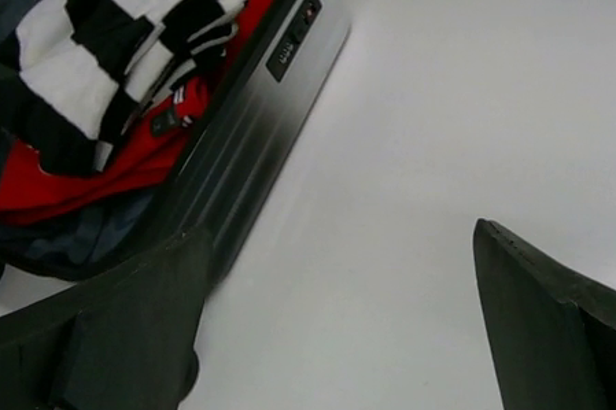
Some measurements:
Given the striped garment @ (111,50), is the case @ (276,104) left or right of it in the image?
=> right
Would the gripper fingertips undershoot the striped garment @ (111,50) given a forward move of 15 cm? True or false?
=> true
